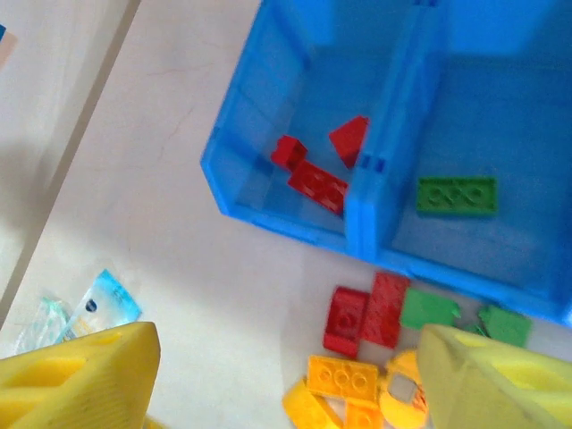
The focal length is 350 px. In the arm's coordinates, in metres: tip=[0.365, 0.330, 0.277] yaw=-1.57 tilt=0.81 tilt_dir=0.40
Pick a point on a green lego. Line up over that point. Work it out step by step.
Green lego: at (443, 196)
Where the gripper would land: (390, 318)
Gap right in the picture ≈ 0.054 m
Gap up in the picture ≈ 0.106 m
Picture right, in the arm's axes = (cos(yaw), sin(yaw)) = (cos(-1.57), sin(-1.57)) = (0.001, -1.000)
Picture up, in the arm's axes = (-sin(yaw), cos(yaw)) = (1.000, 0.001)
Move = gap right × picture right + gap up × picture up = 0.054 × (0.001, -1.000) + 0.106 × (1.000, 0.001) = (0.106, -0.054) m
Goal = tip + move = (0.365, 0.330) + (0.106, -0.054) = (0.471, 0.276) m
Distance to move = √(0.106² + (-0.054)²) = 0.119 m
Lined up already (within 0.02 m)? 0.119 ≥ 0.02, so no
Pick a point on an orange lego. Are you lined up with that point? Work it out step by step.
Orange lego: at (342, 379)
Where the gripper would land: (390, 318)
Gap right in the picture ≈ -0.045 m
Gap up in the picture ≈ -0.054 m
Picture right, in the arm's axes = (cos(yaw), sin(yaw)) = (cos(-1.57), sin(-1.57)) = (0.001, -1.000)
Picture up, in the arm's axes = (-sin(yaw), cos(yaw)) = (1.000, 0.001)
Move = gap right × picture right + gap up × picture up = -0.045 × (0.001, -1.000) + (-0.054) × (1.000, 0.001) = (-0.054, 0.045) m
Goal = tip + move = (0.365, 0.330) + (-0.054, 0.045) = (0.311, 0.375) m
Distance to move = √((-0.054)² + 0.045²) = 0.070 m
Lined up (within 0.02 m)? 0.070 ≥ 0.02, so no
